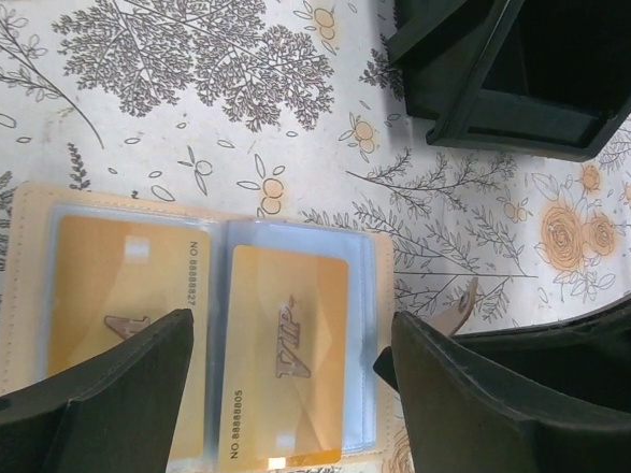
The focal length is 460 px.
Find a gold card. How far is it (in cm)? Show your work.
Location: (283, 387)
Endpoints: (279, 467), (289, 251)
Apparent size = sqrt((289 - 279)^2 + (467 - 251)^2) = 216 px
Real size: about 8.5 cm
Distance = focal length * real size / apparent size = 460 * 8.5 / 216 = 18.1 cm
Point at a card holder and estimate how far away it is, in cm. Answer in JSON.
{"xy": [283, 284], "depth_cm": 18.8}
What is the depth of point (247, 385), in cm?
17.7
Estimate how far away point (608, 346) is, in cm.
14.2
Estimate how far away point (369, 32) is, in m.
0.24
